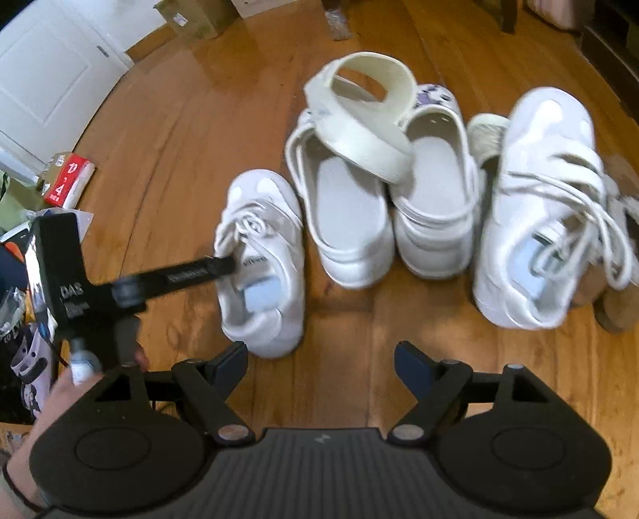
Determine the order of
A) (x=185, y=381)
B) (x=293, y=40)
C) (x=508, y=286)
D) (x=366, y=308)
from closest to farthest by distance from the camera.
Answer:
(x=185, y=381) < (x=508, y=286) < (x=366, y=308) < (x=293, y=40)

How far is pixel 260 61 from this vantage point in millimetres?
505

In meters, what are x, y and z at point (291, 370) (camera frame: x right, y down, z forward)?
(-0.032, 0.094, 0.291)

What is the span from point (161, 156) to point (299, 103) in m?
0.276

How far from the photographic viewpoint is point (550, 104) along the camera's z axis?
0.179 m

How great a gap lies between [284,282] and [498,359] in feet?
0.713

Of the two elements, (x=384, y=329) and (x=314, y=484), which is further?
(x=384, y=329)

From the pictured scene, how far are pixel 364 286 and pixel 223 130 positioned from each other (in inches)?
14.24

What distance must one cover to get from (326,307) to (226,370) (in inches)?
8.01

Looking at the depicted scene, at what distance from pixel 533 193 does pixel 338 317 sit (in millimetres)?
210

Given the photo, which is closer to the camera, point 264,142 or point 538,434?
point 538,434

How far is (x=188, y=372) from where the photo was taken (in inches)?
3.20

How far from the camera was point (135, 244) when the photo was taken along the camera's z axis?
402 mm

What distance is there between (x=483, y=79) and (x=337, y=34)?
33.2cm

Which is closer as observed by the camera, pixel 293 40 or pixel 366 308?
pixel 366 308

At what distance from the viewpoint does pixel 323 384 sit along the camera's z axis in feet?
0.889

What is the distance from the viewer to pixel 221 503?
35mm

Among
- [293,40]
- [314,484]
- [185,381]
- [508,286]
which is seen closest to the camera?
[314,484]

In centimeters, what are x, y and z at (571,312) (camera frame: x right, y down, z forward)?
(25.5, 3.6, 22.4)

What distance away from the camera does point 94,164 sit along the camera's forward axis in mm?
582

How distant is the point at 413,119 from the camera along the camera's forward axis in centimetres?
26.4

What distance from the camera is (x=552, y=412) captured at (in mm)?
51

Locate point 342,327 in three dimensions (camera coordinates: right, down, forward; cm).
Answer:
(1.9, 4.8, 28.5)
